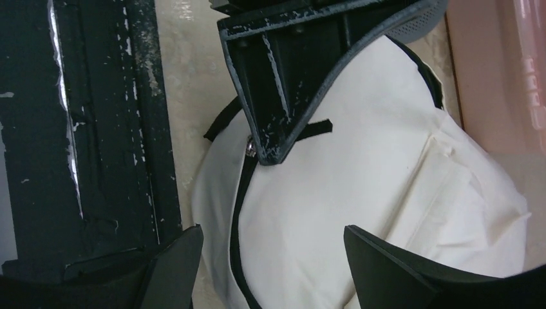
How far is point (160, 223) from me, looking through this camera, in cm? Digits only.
29.1
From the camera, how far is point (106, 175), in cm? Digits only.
27.3
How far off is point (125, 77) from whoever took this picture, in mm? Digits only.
282
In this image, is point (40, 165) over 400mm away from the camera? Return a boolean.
false
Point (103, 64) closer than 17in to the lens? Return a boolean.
true
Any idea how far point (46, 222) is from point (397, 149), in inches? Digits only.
13.5
